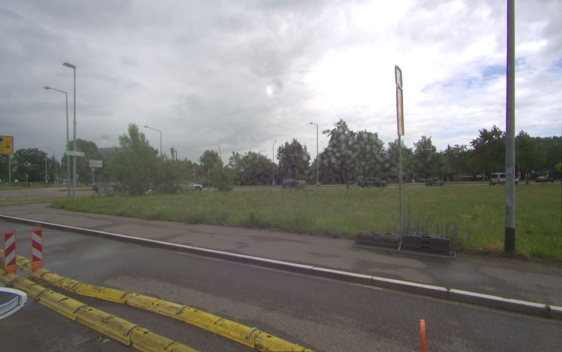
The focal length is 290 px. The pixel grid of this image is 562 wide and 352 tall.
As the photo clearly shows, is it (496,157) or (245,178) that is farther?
(245,178)

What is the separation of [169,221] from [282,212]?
4.06 metres

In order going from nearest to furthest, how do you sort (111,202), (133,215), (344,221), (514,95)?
(514,95) → (344,221) → (133,215) → (111,202)

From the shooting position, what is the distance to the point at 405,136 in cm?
597

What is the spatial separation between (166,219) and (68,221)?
3.65m

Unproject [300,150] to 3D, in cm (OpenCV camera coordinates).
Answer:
(443, -702, 6716)

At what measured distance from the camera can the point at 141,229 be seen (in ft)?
28.6

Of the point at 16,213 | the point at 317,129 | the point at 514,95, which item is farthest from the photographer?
the point at 317,129

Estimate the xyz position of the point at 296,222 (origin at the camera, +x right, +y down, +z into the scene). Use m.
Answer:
(0.43, 1.12, 8.09)

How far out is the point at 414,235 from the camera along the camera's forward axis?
567 centimetres

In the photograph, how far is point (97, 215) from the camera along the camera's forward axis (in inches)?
471

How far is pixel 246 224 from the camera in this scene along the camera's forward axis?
28.6 ft

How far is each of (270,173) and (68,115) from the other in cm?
4931

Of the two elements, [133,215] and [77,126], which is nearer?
[133,215]

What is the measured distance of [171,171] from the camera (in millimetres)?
25842

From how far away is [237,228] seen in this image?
8607 millimetres

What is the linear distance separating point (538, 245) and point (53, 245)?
10.6 meters

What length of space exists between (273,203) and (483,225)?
11.5m

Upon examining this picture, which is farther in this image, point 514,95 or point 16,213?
point 16,213

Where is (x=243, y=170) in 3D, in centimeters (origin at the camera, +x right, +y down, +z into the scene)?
(-951, -270, 7295)

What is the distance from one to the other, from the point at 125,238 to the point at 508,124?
9.06 meters

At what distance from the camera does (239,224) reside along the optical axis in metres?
8.92

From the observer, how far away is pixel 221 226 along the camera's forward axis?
888 cm
